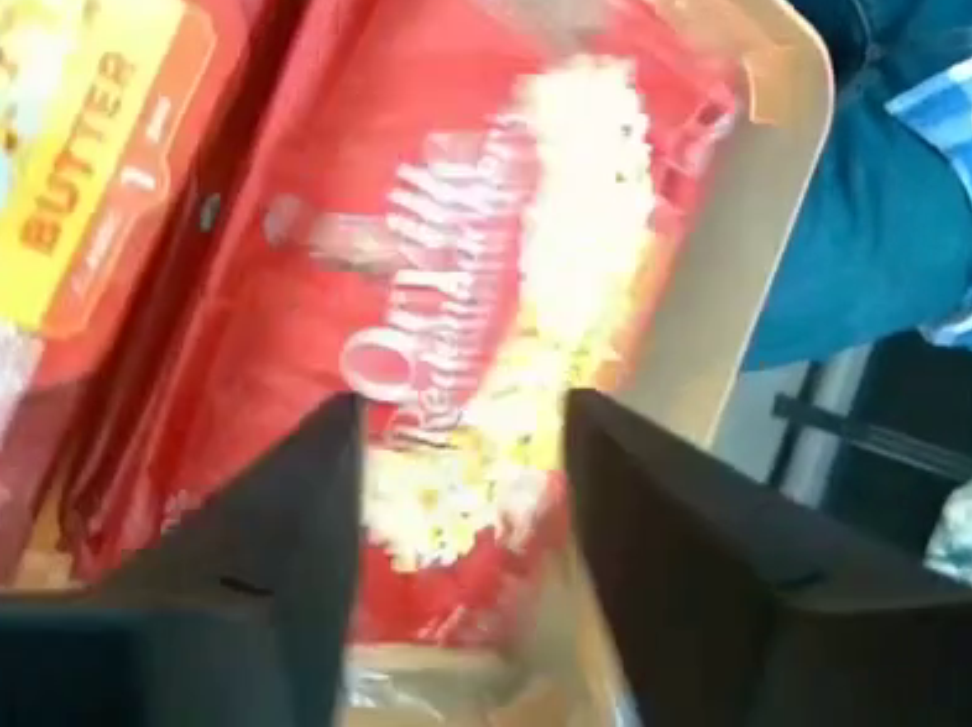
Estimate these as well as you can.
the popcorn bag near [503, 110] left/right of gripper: Right
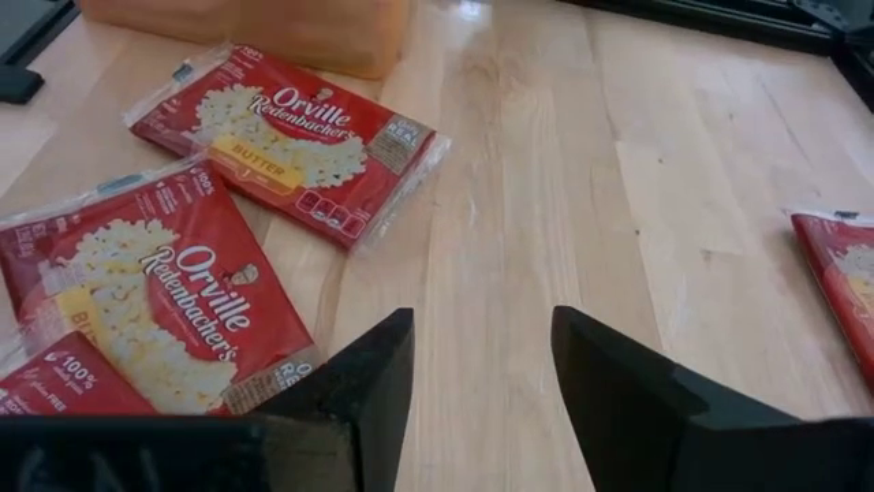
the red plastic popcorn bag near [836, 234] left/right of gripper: Right
